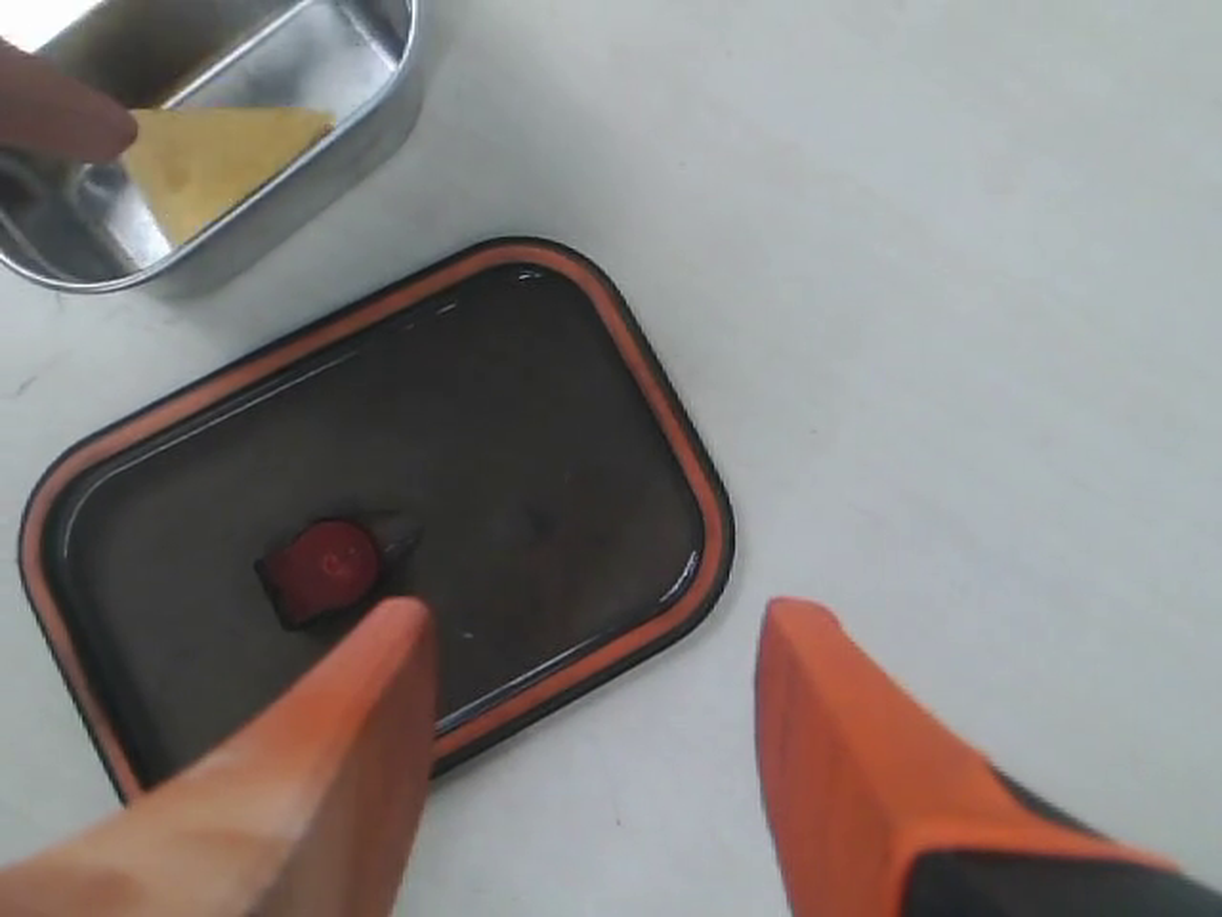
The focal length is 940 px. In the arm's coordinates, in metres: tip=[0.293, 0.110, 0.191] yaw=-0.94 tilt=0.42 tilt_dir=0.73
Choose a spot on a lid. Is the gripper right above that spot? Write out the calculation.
Lid: pixel (472, 444)
Where the gripper would land: (619, 544)
Gap right in the image ≈ -0.052 m
Gap up in the image ≈ 0.034 m
Image right, in the arm's axes = (cos(yaw), sin(yaw)) = (cos(-0.94), sin(-0.94)) = (0.590, -0.808)
Image up, in the arm's axes = (-sin(yaw), cos(yaw)) = (0.808, 0.590)
Move = gap right × image right + gap up × image up = -0.052 × (0.590, -0.808) + 0.034 × (0.808, 0.590) = (-0.003, 0.062) m
Goal = tip + move = (0.293, 0.110) + (-0.003, 0.062) = (0.290, 0.172) m
Distance to move = √((-0.003)² + 0.062²) = 0.062 m
Lined up (within 0.02 m)? 0.062 ≥ 0.02, so no
